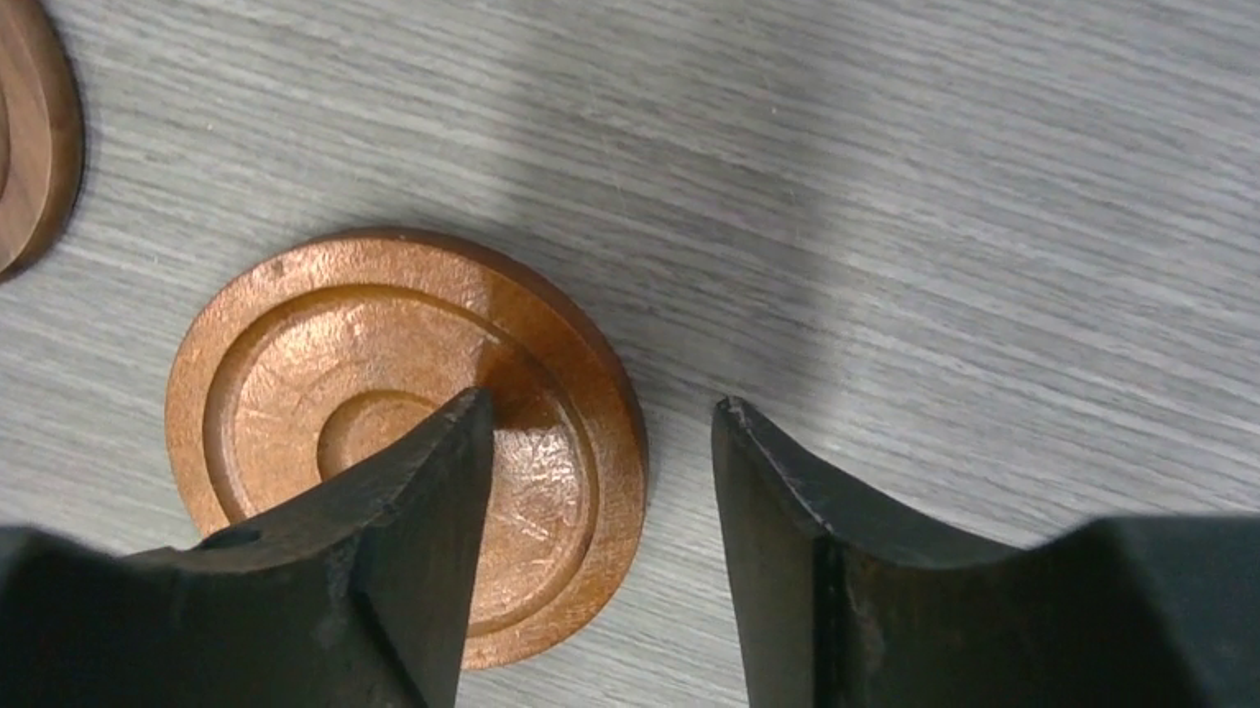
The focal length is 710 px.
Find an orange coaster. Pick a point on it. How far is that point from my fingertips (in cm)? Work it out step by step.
Where the fingertips would meet: pixel (601, 409), depth ≈ 14.9 cm
Orange coaster: pixel (289, 380), depth ≈ 15.2 cm
Ahead = object depth - fingertip depth = 15.2 - 14.9 = 0.3 cm
Right of the fingertips ≈ -6.7 cm
Down from the fingertips ≈ -0.6 cm
Distance = sqrt(ahead^2 + right^2 + down^2) = sqrt(0.3^2 + (-6.7)^2 + (-0.6)^2) = 6.7 cm
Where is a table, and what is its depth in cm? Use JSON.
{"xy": [997, 166], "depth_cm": 13.1}
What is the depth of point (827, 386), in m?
0.150
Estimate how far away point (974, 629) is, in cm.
4.8
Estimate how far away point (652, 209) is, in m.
0.141
